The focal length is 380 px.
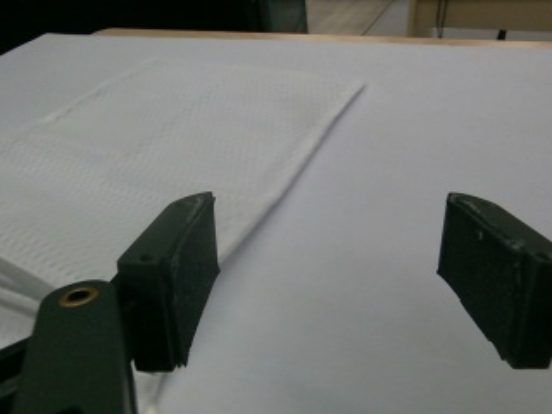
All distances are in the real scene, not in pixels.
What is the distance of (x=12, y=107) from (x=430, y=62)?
0.449 m

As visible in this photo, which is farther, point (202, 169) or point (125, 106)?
point (125, 106)

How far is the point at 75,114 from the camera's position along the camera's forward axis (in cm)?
39.5

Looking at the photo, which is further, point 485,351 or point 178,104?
point 178,104

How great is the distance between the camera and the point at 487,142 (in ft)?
0.829

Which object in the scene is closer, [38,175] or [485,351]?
[485,351]

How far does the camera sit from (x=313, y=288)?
0.190m

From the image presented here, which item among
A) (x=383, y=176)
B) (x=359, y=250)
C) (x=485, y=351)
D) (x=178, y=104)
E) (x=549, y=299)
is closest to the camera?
(x=549, y=299)

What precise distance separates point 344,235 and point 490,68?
247 millimetres

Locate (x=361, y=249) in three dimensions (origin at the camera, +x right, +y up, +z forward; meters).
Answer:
(0.047, -0.023, 0.203)

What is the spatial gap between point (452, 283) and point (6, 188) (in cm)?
33.5

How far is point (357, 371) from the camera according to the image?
155 millimetres

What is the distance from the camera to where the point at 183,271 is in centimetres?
7.8

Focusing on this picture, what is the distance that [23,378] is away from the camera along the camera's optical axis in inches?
2.05

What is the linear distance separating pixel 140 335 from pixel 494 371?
14.1 cm

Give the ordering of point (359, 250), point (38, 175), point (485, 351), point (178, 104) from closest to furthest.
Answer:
point (485, 351), point (359, 250), point (38, 175), point (178, 104)

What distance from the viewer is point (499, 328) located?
7.4 cm

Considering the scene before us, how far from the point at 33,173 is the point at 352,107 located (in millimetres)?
268

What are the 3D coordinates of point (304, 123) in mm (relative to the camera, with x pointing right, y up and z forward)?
(24, 69, 309)

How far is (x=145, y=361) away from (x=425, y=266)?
152 mm

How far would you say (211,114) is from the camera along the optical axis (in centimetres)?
34.8

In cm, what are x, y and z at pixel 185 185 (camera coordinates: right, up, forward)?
(-6.3, 1.5, 27.3)

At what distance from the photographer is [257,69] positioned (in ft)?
1.342
